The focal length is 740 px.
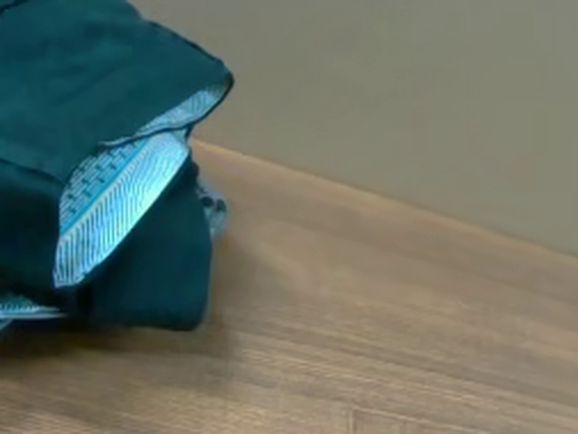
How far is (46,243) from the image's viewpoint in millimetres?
292

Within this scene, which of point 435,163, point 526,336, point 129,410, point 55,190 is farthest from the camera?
point 435,163

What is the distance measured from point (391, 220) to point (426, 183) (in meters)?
0.054

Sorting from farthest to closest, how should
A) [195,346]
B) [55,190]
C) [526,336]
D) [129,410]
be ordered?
[526,336] > [195,346] > [129,410] > [55,190]

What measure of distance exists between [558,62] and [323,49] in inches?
7.19

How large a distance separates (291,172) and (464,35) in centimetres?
17.4

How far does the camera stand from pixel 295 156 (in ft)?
2.035

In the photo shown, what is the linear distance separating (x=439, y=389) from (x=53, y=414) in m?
0.207

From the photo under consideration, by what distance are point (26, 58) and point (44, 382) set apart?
14.5cm

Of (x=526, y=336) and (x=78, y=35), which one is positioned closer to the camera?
(x=78, y=35)

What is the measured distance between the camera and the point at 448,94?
58.5cm

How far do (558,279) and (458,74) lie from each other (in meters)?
0.186

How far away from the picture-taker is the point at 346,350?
1.389 ft

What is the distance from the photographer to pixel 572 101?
1.897 feet

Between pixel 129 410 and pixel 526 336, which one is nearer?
pixel 129 410

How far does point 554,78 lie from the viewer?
0.571 metres

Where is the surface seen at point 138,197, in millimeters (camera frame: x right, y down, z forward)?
(-65, -8, 341)

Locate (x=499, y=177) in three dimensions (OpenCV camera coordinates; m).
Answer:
(0.179, -0.034, 0.615)

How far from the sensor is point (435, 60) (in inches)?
22.55

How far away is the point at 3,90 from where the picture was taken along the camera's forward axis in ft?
1.084

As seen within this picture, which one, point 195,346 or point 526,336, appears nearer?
point 195,346

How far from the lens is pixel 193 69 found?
0.397m

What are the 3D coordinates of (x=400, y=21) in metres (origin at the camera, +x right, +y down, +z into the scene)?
(0.085, -0.145, 0.561)
